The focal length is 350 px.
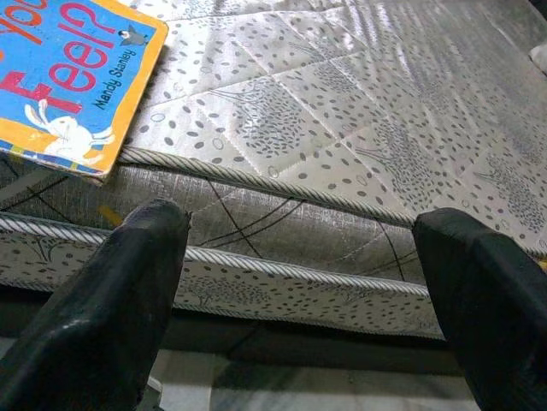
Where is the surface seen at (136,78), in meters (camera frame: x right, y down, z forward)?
(-0.107, -0.096, 0.269)

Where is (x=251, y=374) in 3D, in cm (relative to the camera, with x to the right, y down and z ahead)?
(-3.9, 29.5, 59.7)

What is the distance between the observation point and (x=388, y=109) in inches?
16.05

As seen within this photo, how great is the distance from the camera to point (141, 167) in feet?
0.80

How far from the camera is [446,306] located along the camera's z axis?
8.4cm

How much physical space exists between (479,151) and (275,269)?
1.031 feet

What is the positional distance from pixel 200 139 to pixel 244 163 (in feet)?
0.13

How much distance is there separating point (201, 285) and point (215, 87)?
18.5 cm

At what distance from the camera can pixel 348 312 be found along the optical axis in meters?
0.39

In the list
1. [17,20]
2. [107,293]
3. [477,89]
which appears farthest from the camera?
[477,89]

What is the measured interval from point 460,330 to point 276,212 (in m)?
0.20

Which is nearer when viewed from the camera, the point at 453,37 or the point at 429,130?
the point at 429,130

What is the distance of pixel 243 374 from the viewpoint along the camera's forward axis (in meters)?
0.59

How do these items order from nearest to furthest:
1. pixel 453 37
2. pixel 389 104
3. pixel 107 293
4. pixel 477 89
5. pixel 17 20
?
1. pixel 107 293
2. pixel 17 20
3. pixel 389 104
4. pixel 477 89
5. pixel 453 37

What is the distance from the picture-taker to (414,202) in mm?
327

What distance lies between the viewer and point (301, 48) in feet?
1.36

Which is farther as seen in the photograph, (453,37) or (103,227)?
(453,37)

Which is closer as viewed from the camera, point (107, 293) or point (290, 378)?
point (107, 293)

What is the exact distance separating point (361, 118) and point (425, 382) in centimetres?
61.4

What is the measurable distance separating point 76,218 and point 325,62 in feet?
1.04

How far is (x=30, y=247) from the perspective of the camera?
0.914 feet

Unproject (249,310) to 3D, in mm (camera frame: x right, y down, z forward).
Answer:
(-28, 120, 388)

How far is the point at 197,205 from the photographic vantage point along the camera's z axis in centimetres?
25.9
